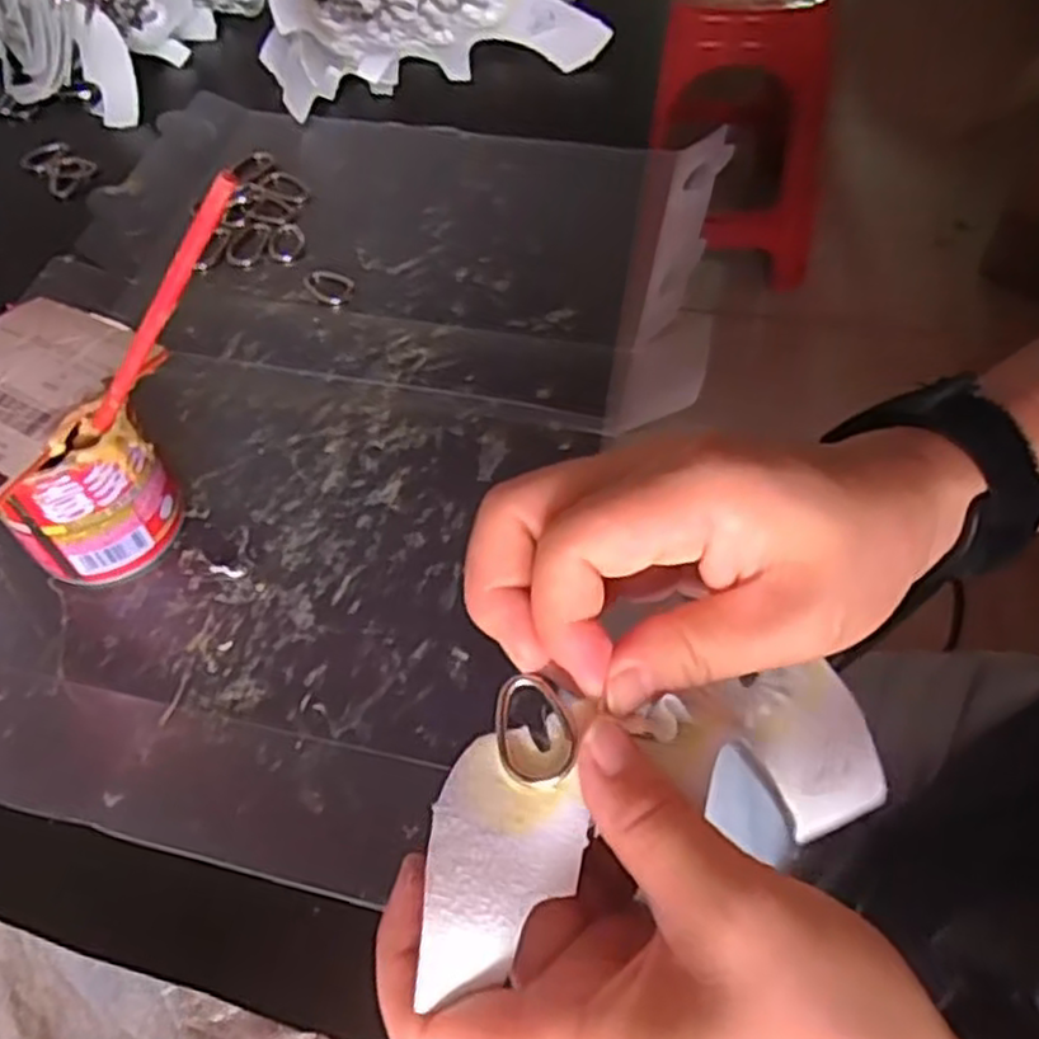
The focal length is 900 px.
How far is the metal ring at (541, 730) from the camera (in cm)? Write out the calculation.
Opposite edges: (536, 674), (536, 787)
True size: about 2.8 cm
Apparent size = 787 - 674 = 113 px
Distance = focal length * true size / apparent size = 900 * 2.8 / 113 = 22.3 cm
